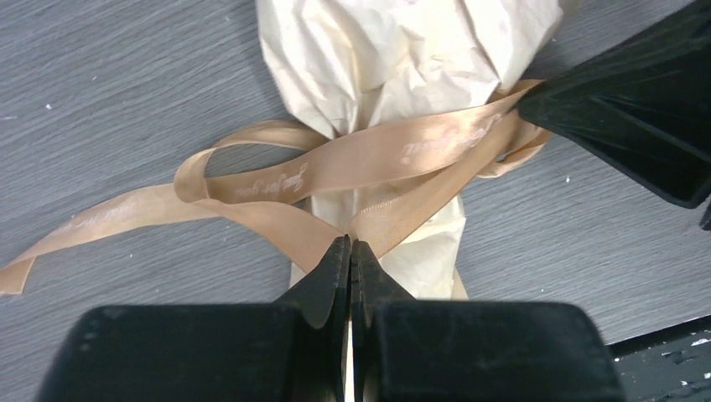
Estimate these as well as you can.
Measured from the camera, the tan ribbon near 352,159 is 174 mm away.
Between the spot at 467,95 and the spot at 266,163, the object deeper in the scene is the spot at 266,163.
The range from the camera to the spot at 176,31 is 217 mm.
